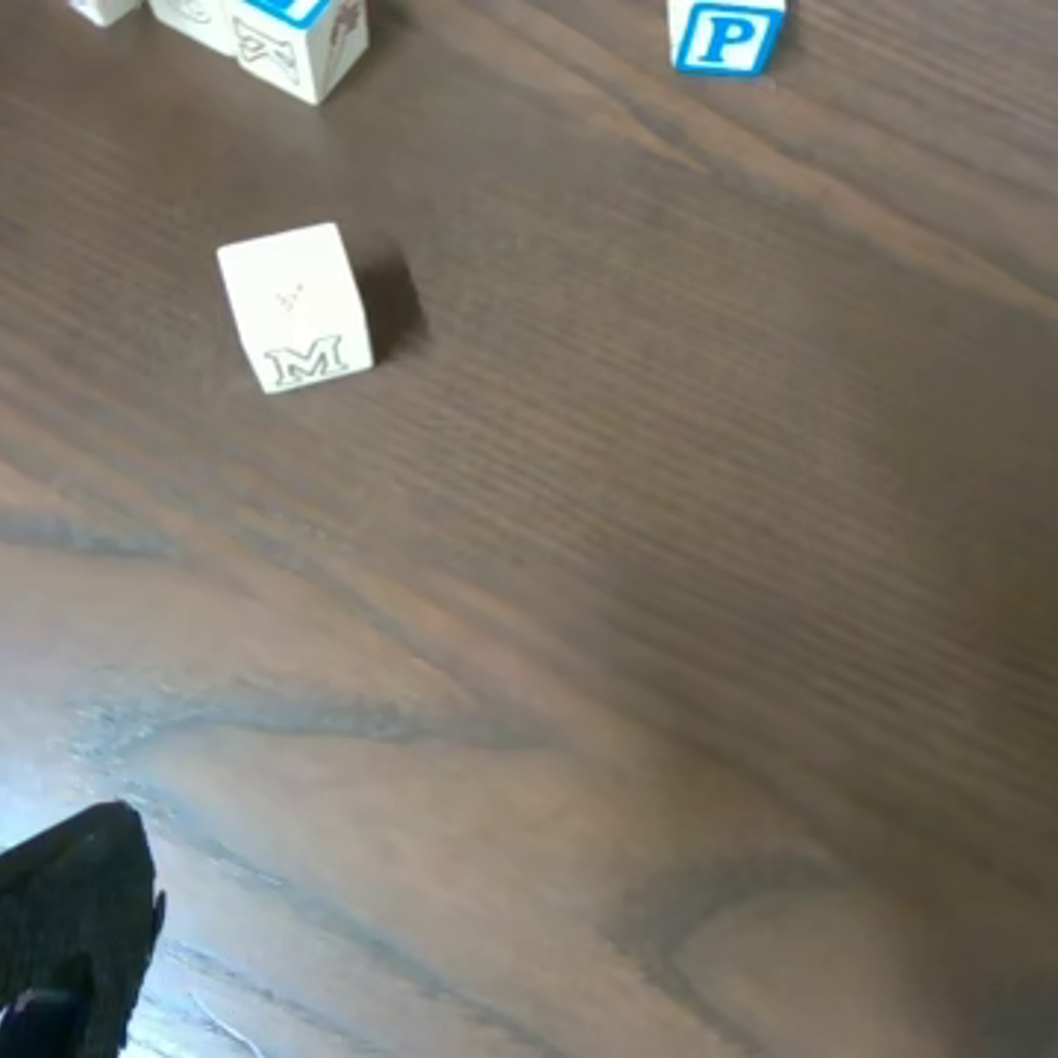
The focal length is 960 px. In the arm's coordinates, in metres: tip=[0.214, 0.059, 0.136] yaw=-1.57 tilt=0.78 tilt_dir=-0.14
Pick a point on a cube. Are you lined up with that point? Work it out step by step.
Cube: pixel (280, 54)
Where the gripper would land, going straight down: (520, 865)
Offset right in the image ≈ -0.078 m
Offset up in the image ≈ 0.220 m
Image right, in the arm's axes = (cos(yaw), sin(yaw)) = (cos(-1.57), sin(-1.57)) = (0.001, -1.000)
Image up, in the arm's axes = (-sin(yaw), cos(yaw)) = (1.000, 0.001)
Move = offset right × image right + offset up × image up = -0.078 × (0.001, -1.000) + 0.220 × (1.000, 0.001) = (0.220, 0.078) m
New position = tip + move = (0.214, 0.059) + (0.220, 0.078) = (0.434, 0.137) m
Length of the move = √(0.220² + 0.078²) = 0.233 m
Lined up (within 0.02 m)? 0.233 ≥ 0.02, so no
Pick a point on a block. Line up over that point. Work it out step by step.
Block: pixel (289, 274)
Where the gripper would land, going straight down: (520, 865)
Offset right in the image ≈ -0.065 m
Offset up in the image ≈ 0.139 m
Image right, in the arm's axes = (cos(yaw), sin(yaw)) = (cos(-1.57), sin(-1.57)) = (0.001, -1.000)
Image up, in the arm's axes = (-sin(yaw), cos(yaw)) = (1.000, 0.001)
Move = offset right × image right + offset up × image up = -0.065 × (0.001, -1.000) + 0.139 × (1.000, 0.001) = (0.139, 0.065) m
New position = tip + move = (0.214, 0.059) + (0.139, 0.065) = (0.353, 0.124) m
Length of the move = √(0.139² + 0.065²) = 0.153 m
Lined up before the move (within 0.02 m)? 0.153 ≥ 0.02, so no
